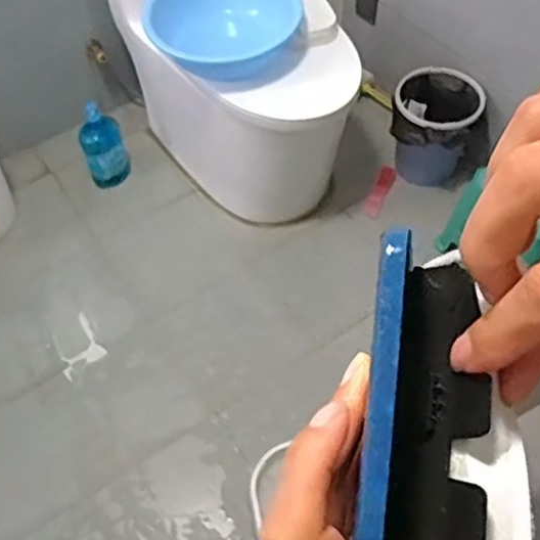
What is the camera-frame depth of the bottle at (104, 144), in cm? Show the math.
Edges: (88, 101), (115, 185)
Physical size across the view ≈ 22.0 cm
Size in pixels = √((115 − 88)² + (185 − 101)²) = 88 px
Focal length ≈ 660 px
Distance = focal length × physical size ÷ size in pixels = 660 × 22.0 ÷ 88 = 165.0 cm
